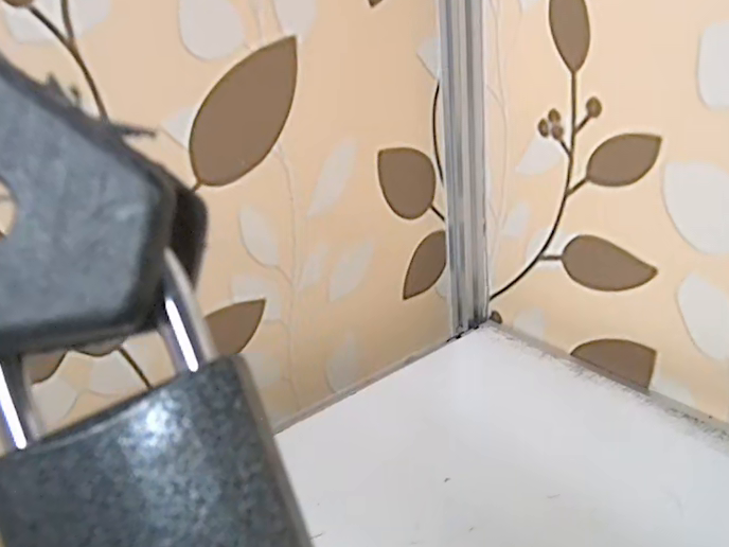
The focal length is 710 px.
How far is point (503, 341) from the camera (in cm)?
81.3
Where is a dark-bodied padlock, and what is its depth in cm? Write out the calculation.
Pixel: (148, 516)
Edge pixels: (0, 536), (273, 438)
Size in the image = sqrt((273 - 0)^2 + (536 - 438)^2) = 290 px
True size ≈ 3.1 cm
Depth = focal length * true size / size in the image = 710 * 3.1 / 290 = 7.6 cm
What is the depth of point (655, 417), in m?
0.661
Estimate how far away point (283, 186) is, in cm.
71.8
